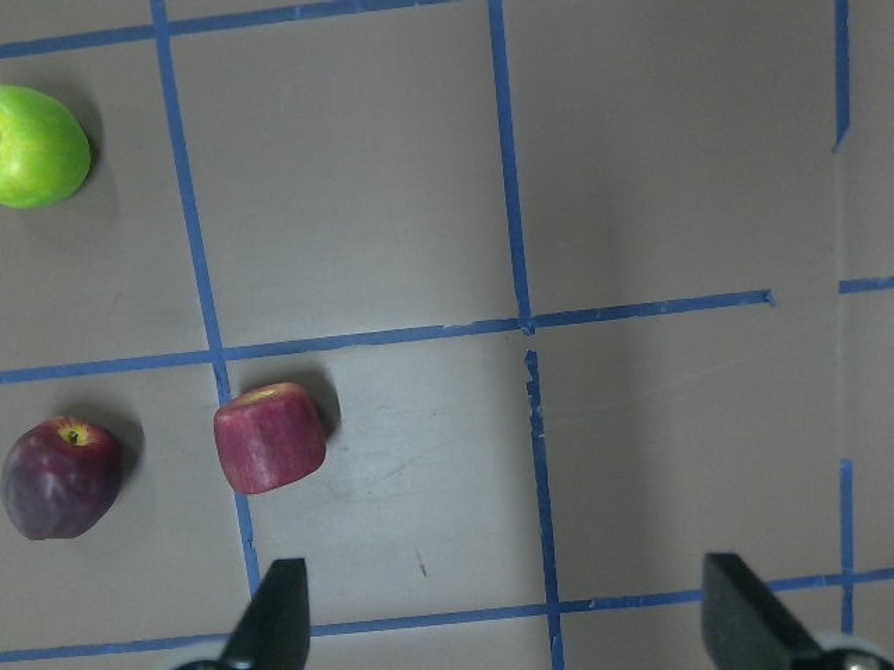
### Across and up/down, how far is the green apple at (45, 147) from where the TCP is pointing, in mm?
left 281 mm / up 152 mm

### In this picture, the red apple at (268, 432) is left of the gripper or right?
left

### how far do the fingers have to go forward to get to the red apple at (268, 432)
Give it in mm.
roughly 277 mm

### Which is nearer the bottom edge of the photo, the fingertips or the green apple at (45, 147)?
the fingertips

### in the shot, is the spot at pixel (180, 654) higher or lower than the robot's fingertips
lower

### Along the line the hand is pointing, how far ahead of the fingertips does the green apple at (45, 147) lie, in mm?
roughly 281 mm

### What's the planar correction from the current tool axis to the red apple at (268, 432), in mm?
left 138 mm / down 39 mm

